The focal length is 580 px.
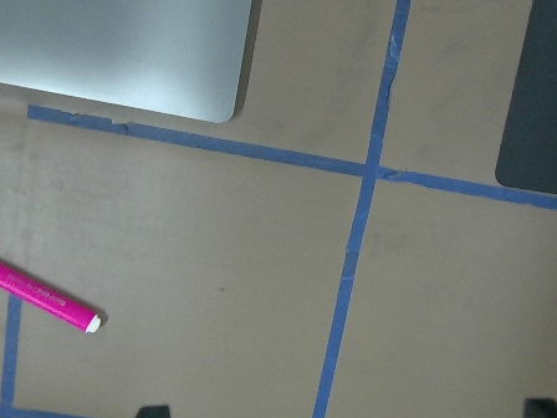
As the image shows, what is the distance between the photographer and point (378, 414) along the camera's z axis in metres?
0.470

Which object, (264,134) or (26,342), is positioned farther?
(26,342)

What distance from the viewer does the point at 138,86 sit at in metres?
0.408

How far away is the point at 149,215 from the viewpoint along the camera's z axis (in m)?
0.435

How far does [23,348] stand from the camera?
1.506ft

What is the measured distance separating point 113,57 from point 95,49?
0.014m

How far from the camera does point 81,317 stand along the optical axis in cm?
44.1

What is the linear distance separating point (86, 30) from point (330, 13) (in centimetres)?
16.8

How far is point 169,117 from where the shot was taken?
0.419 m

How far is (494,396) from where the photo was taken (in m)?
0.466

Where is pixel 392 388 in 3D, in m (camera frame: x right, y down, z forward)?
(0.092, 0.145, 0.464)

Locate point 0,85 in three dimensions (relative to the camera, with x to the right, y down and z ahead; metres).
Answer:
(-0.196, -0.087, 0.415)

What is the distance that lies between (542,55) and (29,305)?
1.396 ft

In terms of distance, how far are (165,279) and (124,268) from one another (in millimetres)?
32

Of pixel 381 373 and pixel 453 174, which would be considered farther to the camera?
pixel 381 373

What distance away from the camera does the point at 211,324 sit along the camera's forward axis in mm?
453

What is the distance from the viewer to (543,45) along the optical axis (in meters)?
0.407

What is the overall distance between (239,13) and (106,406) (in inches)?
12.62

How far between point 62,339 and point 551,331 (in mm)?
385

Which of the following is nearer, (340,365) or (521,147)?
(521,147)

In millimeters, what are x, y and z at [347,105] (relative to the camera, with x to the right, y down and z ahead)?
(50, -75, 416)
